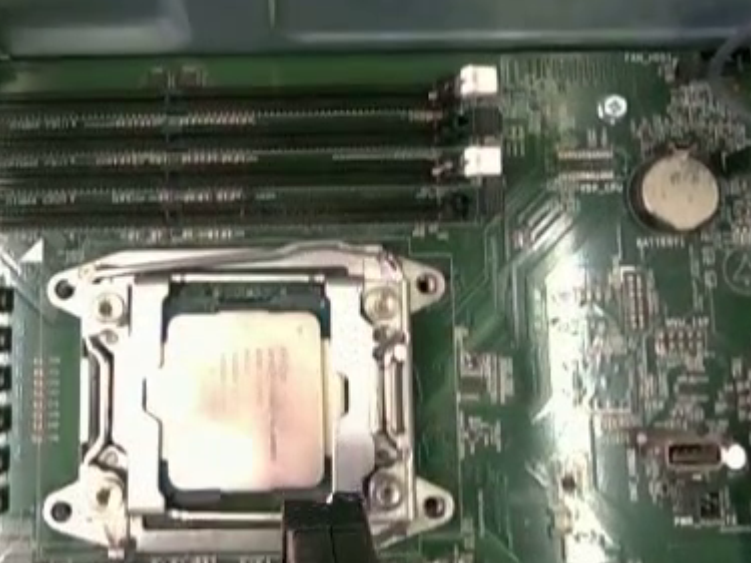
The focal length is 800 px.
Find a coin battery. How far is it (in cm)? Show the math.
Pixel: (681, 191)
Endpoints: (636, 216), (711, 170)
Apparent span = sqrt((711 - 636)^2 + (216 - 170)^2) = 88 px
Real span ≈ 2.3 cm
Distance from the camera = focal length * real span / apparent span = 800 * 2.3 / 88 = 20.9 cm
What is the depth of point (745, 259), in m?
0.208
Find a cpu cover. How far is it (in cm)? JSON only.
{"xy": [391, 377], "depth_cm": 19.8}
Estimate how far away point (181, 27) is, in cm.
20.3
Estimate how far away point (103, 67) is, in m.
0.215
